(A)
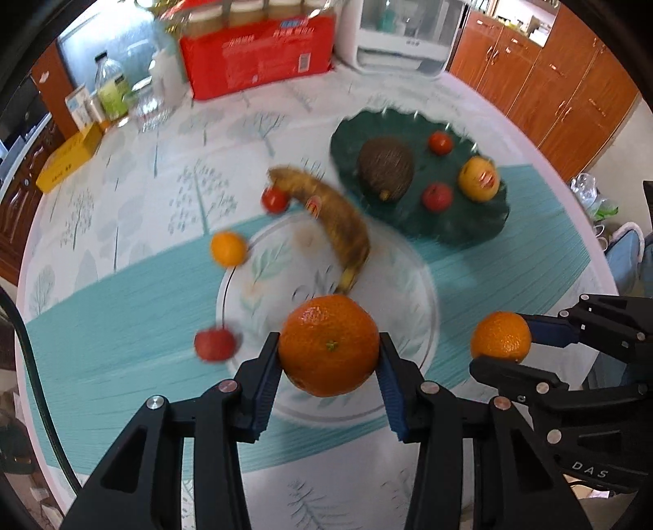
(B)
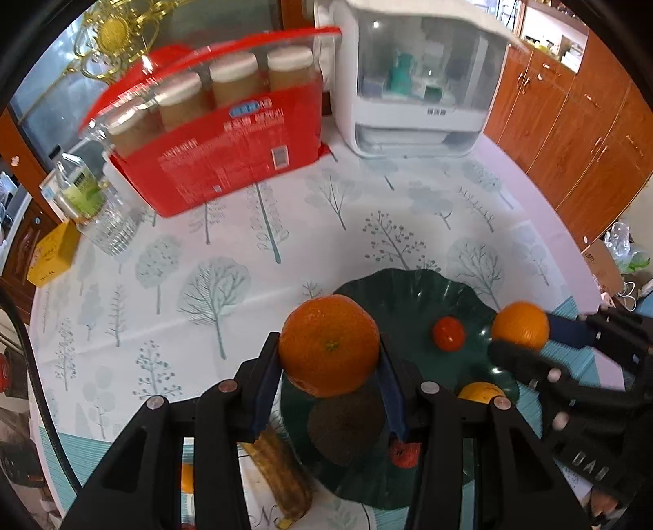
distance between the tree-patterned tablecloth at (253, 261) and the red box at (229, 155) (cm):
14.4
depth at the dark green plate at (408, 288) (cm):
24.8
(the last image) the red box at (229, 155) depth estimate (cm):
28.0
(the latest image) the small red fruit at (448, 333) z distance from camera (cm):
21.6
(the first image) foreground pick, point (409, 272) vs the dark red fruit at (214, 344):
dark red fruit at (214, 344)
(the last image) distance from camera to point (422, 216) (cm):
31.4
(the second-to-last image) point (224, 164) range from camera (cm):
27.8
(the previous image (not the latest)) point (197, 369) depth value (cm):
18.8
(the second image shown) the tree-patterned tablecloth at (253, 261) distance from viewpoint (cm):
29.1
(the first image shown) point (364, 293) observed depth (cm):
22.3
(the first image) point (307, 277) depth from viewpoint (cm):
22.6
